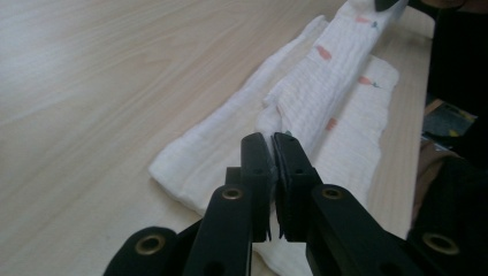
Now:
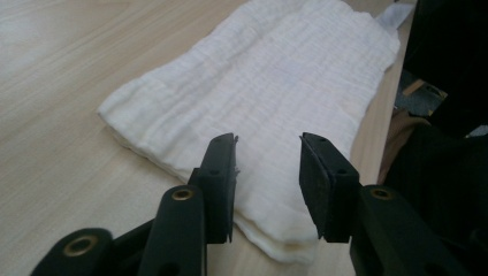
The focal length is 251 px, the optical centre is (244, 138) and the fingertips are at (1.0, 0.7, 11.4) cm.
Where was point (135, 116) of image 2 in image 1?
[176, 168]
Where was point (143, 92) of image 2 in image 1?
[182, 146]
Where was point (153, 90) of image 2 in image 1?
[191, 143]
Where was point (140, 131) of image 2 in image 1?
[180, 182]
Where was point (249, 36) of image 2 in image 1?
[276, 85]
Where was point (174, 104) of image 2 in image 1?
[210, 154]
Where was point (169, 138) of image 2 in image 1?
[205, 185]
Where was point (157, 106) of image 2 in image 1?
[194, 157]
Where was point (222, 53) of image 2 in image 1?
[253, 103]
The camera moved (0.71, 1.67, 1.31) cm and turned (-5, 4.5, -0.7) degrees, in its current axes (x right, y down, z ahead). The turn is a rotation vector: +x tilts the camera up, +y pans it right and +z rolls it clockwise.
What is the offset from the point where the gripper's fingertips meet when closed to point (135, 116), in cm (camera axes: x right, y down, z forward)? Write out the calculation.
In image 1: (176, 168)
Lens distortion: small
Corrected for the turn = (176, 168) rotated by (5, -4.5, 0.7) degrees = (155, 145)
Parallax in y = 145 - 116 = 29 px
Pixels from centre = 145 - 138 = 7 px
Depth = (focal length × move down - pixels from centre × move ahead) / parallax = (251 × 1.67 - 7 × 1.31) / 29 = (419.17 - 9.17) / 29 = 410 / 29 = 14.1 cm
Right of the camera = (x - centre x) × depth / focal length = (135 - 244) × 14.1 / 251 = -6.1 cm
Down from the camera = (y - centre y) × depth / focal length = (116 - 138) × 14.1 / 251 = -1.2 cm
From the fingertips = (right, down, depth) - fingertips = (-6.1, -1.2, 14.1) - (1.0, 0.7, 11.4) = (-7.1, -1.9, 2.7) cm
If I closed now, would that point be between the fingertips? no
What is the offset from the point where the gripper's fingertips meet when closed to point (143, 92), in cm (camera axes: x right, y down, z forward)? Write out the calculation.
In image 1: (182, 146)
Lens distortion: small
Corrected for the turn = (182, 146) rotated by (5, -4.5, 0.7) degrees = (161, 123)
Parallax in y = 123 - 92 = 31 px
Pixels from centre = 123 - 138 = -15 px
Depth = (focal length × move down - pixels from centre × move ahead) / parallax = (251 × 1.67 - (-15) × 1.31) / 31 = (419.17 - (-19.65)) / 31 = 438.82 / 31 = 14.2 cm
Right of the camera = (x - centre x) × depth / focal length = (143 - 244) × 14.2 / 251 = -5.7 cm
Down from the camera = (y - centre y) × depth / focal length = (92 - 138) × 14.2 / 251 = -2.6 cm
From the fingertips = (right, down, depth) - fingertips = (-5.7, -2.6, 14.2) - (1.0, 0.7, 11.4) = (-6.7, -3.3, 2.8) cm
If I closed now, would that point be between the fingertips? no
